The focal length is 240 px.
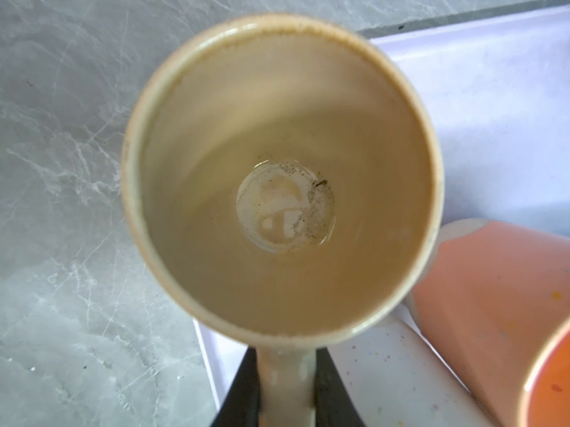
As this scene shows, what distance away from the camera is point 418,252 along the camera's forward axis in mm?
66

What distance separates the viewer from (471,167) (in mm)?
163

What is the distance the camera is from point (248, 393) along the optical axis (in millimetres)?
66

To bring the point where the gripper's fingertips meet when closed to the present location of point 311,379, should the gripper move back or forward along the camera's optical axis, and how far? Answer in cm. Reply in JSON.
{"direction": "back", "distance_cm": 2.4}

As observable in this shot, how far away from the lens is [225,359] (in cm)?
18.3

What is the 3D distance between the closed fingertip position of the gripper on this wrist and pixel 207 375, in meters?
0.132

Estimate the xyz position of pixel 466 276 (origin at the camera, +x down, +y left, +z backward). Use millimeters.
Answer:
(30, -91, -119)

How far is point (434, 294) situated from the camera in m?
0.133

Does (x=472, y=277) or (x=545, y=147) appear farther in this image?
(x=545, y=147)

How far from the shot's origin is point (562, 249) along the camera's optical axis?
3.92 inches

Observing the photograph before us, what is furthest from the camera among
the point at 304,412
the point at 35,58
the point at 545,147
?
the point at 545,147

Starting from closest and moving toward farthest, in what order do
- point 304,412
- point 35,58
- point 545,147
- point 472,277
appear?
point 304,412 < point 472,277 < point 35,58 < point 545,147

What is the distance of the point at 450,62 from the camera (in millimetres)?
148

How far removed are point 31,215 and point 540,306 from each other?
0.889ft

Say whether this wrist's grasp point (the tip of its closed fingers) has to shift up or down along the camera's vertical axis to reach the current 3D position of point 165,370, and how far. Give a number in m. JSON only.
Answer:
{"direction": "down", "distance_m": 0.064}

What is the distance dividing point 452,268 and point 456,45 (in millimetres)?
126

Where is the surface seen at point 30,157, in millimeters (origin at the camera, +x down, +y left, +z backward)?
(-33, 159, -151)

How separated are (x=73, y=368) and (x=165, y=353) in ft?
0.227

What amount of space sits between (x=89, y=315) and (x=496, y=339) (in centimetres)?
24.0

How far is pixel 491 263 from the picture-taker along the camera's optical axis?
11.3 centimetres

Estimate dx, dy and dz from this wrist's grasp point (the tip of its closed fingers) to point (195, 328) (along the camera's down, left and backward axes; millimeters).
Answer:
(31, 68, -84)

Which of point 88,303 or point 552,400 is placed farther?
point 88,303

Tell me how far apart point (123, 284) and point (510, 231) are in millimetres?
241

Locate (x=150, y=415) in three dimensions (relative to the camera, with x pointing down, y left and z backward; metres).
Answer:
(0.151, 0.107, -0.194)

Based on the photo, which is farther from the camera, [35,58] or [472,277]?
[35,58]

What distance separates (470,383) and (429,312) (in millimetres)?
33

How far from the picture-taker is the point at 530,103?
0.510 ft
